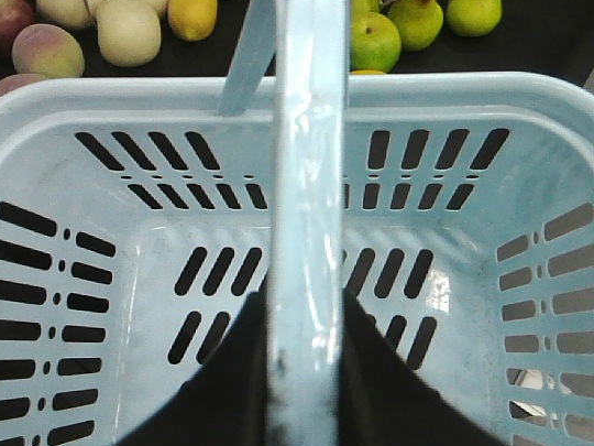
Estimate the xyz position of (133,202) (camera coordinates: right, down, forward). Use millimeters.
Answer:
(-97, -12, 325)

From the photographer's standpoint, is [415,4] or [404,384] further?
[415,4]

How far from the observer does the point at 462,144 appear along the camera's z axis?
25.1cm

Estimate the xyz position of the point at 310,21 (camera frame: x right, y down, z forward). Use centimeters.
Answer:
(0.3, -3.9, 10.4)

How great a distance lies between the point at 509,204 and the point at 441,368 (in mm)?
104

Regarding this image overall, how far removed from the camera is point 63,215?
0.912ft

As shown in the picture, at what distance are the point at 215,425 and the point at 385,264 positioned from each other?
27.4 cm

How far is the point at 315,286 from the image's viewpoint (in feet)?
0.310

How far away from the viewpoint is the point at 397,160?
263 mm

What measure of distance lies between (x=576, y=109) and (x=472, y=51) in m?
0.538

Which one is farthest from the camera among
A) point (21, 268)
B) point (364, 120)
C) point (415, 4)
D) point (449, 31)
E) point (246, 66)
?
point (449, 31)

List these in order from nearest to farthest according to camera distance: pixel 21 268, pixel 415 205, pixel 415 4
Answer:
pixel 21 268
pixel 415 205
pixel 415 4

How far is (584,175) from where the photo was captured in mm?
211

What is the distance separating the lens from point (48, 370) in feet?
0.920

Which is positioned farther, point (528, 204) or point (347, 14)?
point (528, 204)

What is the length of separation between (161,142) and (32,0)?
1.969 feet

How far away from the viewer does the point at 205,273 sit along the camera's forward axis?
34.4 centimetres

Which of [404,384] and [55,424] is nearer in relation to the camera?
[404,384]

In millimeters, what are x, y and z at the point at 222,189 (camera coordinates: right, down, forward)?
(-43, -19, 313)

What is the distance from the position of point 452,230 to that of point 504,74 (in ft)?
0.454

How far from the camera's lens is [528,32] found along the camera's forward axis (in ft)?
2.344

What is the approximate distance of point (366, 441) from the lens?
67 millimetres

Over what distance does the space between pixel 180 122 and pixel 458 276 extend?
0.618 feet
